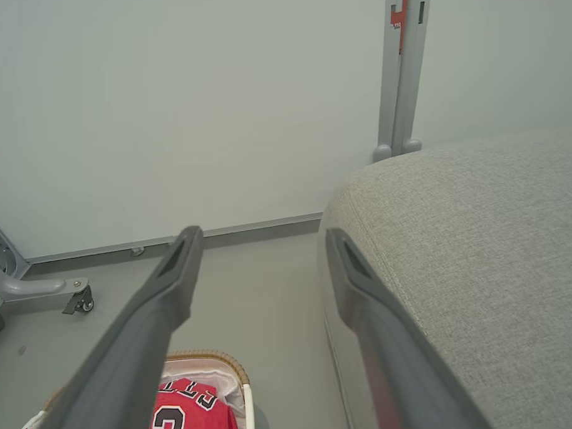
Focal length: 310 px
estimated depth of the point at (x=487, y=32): 23.2 inches
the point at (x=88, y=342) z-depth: 24.5 inches
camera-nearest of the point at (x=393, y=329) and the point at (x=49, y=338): The point at (x=393, y=329)
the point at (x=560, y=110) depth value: 27.5 inches
